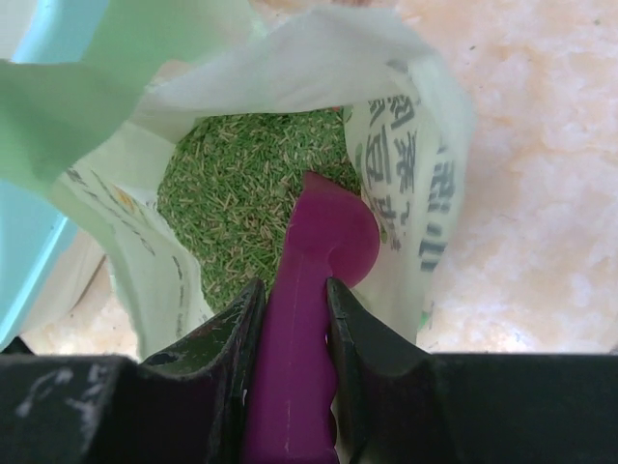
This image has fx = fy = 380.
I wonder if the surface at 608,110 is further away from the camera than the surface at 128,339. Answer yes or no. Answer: No.
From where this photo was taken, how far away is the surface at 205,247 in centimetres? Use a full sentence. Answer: Looking through the camera, the surface at 205,247 is about 21.2 cm away.
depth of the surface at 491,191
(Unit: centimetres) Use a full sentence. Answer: The camera sees the surface at 491,191 at a depth of 30.6 cm.
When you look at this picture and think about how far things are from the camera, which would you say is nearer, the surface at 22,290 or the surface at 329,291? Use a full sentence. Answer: Between the surface at 22,290 and the surface at 329,291, the one that comes first in depth is the surface at 329,291.
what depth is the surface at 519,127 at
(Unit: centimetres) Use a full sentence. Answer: The camera's distance to the surface at 519,127 comes out to 30.1 cm.
